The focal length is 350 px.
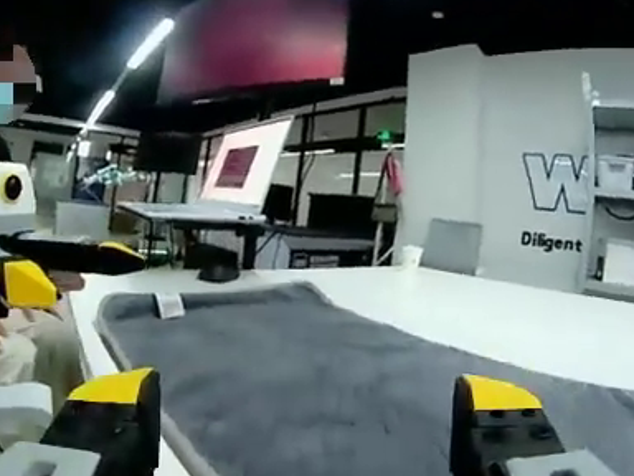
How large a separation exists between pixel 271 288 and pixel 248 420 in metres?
0.332

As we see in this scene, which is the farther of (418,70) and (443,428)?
(418,70)

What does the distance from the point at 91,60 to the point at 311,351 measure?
491.7 centimetres

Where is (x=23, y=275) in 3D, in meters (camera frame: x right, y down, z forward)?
(-0.180, 0.026, 0.158)

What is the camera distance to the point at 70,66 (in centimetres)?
353.9

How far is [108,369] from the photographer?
0.238m

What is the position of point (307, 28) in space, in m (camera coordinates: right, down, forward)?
(-0.015, -0.465, 0.679)

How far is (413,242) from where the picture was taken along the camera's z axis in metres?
2.878

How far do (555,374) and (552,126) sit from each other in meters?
2.737

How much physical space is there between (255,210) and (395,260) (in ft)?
7.686

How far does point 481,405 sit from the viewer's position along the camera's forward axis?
0.085 meters

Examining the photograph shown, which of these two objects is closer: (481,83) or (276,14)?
(276,14)

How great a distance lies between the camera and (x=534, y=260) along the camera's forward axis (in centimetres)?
236.9

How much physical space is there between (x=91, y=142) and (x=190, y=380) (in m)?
6.265

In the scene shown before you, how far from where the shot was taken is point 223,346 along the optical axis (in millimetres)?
327

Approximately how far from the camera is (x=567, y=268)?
7.115 ft

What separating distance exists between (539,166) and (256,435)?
2898 mm

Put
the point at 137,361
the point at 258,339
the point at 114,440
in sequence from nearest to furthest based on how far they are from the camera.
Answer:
the point at 114,440
the point at 137,361
the point at 258,339

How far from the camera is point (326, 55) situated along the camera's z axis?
0.663 meters

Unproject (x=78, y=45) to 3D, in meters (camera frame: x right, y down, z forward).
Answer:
(-2.870, -2.308, 3.000)

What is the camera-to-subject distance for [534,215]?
237.7 cm

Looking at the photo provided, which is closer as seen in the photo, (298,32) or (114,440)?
(114,440)

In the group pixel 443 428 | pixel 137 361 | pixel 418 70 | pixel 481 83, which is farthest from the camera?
pixel 418 70
